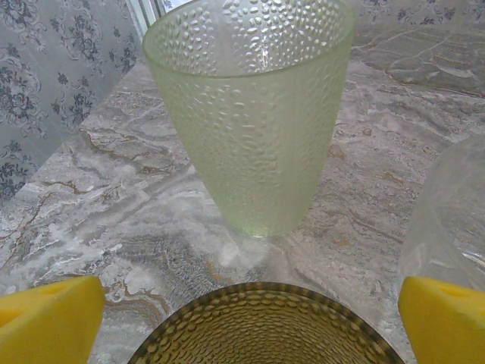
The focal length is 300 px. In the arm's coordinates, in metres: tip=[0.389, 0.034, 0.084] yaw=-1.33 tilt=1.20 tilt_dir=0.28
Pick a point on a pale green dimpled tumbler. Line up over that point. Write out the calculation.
Pale green dimpled tumbler: pixel (254, 114)
Spot straight below the gripper: (263, 350)
Gap right in the picture: about 0.005 m (measured parallel to the ground, though from here the point appears left of the landing spot)
Gap up in the picture: about 0.044 m
Picture right, in the arm's axes = (cos(yaw), sin(yaw)) = (cos(-1.33), sin(-1.33)) = (0.238, -0.971)
Picture up, in the arm's axes = (-sin(yaw), cos(yaw)) = (0.971, 0.238)
Move = gap right * picture right + gap up * picture up = 0.005 * (0.238, -0.971) + 0.044 * (0.971, 0.238) = (0.044, 0.006) m
Goal = tip + move = (0.389, 0.034) + (0.044, 0.006) = (0.433, 0.040) m
Distance to move = sqrt(0.044^2 + 0.006^2) = 0.044 m
Already lined up (within 0.02 m)? 0.044 >= 0.02, so no
